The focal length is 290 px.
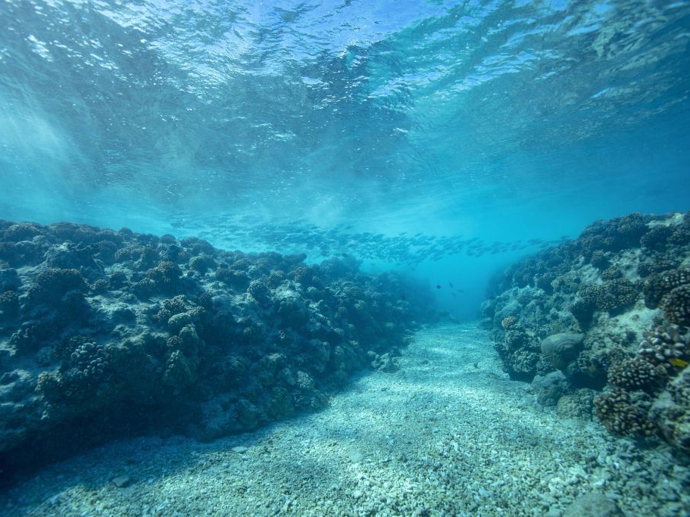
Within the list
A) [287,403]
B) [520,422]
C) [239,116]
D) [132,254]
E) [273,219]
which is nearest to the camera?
[520,422]

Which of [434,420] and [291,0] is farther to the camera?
[291,0]

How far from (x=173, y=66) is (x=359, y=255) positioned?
117 feet

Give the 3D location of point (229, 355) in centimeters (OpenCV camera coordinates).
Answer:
(-422, 350, 1033)

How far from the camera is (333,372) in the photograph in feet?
41.5

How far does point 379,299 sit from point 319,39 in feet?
50.0

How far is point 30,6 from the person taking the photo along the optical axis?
418 inches

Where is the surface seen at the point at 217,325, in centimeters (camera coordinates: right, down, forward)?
(-479, 252, 1066)

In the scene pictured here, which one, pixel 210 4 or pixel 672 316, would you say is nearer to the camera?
pixel 672 316

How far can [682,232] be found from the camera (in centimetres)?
1072

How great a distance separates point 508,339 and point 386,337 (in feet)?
22.5

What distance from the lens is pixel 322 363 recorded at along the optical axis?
12.4 m

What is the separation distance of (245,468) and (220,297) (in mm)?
6488

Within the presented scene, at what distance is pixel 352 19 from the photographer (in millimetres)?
12508

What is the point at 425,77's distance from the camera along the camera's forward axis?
669 inches

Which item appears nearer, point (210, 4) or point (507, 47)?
point (210, 4)

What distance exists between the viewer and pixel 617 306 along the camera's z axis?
33.1 feet

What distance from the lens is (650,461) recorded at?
584 centimetres

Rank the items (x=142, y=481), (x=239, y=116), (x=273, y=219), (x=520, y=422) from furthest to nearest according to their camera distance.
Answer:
(x=273, y=219) > (x=239, y=116) > (x=520, y=422) > (x=142, y=481)

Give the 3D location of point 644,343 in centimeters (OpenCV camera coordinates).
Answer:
(676, 193, 687)

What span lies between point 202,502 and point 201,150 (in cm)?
2156

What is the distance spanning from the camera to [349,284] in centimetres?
2024

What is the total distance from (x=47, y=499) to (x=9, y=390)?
2.65m
